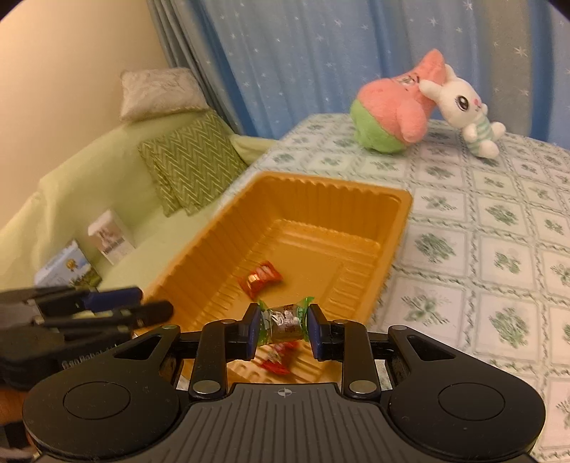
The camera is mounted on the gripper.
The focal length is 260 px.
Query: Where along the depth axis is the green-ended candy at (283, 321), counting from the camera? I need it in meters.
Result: 0.133 meters
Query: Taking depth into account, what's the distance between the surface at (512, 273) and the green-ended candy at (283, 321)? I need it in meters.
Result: 0.285 meters
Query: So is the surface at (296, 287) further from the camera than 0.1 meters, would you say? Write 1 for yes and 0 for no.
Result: 1
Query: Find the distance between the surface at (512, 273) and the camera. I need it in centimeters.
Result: 22.7 centimeters
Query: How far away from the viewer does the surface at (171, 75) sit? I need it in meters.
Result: 1.077 meters
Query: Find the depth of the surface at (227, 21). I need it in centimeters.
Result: 85.4 centimeters
